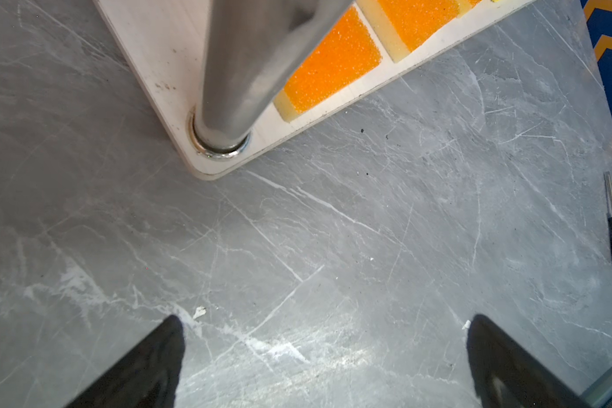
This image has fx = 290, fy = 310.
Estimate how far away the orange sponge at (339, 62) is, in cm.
17.5
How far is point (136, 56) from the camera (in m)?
0.14
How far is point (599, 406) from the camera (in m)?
0.36
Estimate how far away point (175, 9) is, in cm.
15.2
